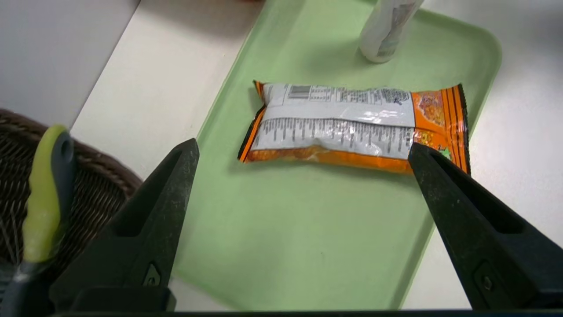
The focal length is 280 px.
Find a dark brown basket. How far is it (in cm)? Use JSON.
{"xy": [102, 171], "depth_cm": 22.9}
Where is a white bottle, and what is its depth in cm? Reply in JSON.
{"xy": [382, 34], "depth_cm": 27.0}
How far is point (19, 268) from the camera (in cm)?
23.7
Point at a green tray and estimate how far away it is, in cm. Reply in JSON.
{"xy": [305, 234], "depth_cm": 30.2}
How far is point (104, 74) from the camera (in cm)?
36.2
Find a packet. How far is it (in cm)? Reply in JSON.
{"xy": [319, 123], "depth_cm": 25.9}
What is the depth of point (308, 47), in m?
0.333
